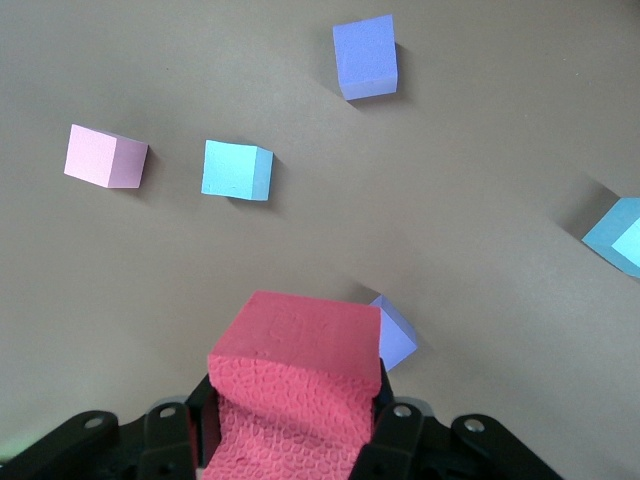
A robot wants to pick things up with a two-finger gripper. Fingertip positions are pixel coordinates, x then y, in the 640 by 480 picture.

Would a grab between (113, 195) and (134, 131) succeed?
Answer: Yes

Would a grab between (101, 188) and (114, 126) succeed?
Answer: Yes

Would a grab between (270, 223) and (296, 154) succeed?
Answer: No

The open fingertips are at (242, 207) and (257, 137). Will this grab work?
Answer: Yes

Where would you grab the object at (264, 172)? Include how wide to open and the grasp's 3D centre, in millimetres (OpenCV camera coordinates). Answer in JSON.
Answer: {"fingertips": [[236, 203], [240, 139]], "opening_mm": 74, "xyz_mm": [-99, -85, 454]}

